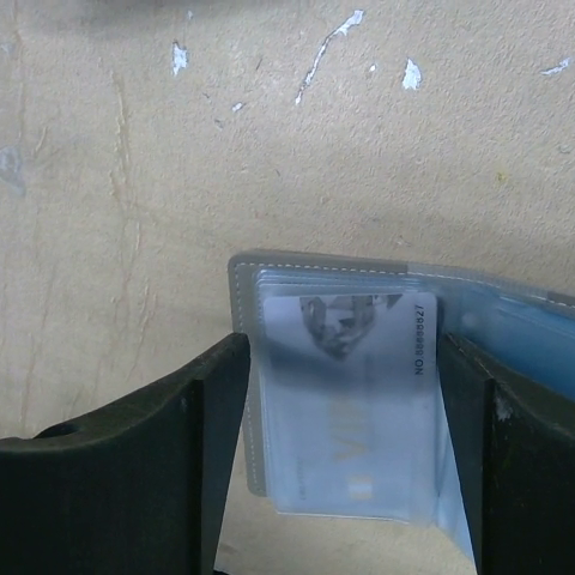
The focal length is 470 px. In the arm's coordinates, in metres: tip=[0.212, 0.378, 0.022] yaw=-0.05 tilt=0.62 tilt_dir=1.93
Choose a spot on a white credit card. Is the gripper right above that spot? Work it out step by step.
White credit card: pixel (346, 407)
Spot straight below the gripper: (345, 342)
Error right in the picture ≈ 0.000 m
Error up in the picture ≈ -0.025 m
Picture right, in the arm's axes = (cos(yaw), sin(yaw)) = (cos(-0.05), sin(-0.05)) = (0.999, -0.050)
Picture up, in the arm's axes = (-sin(yaw), cos(yaw)) = (0.050, 0.999)
Move = error right * picture right + error up * picture up = 0.000 * (0.999, -0.050) + (-0.025) * (0.050, 0.999) = (-0.001, -0.025) m
New position = tip + move = (0.212, 0.378) + (-0.001, -0.025) = (0.211, 0.353) m
Length of the move = sqrt((-0.001)^2 + (-0.025)^2) = 0.025 m
Lined up (within 0.02 m)? 0.025 >= 0.02, so no
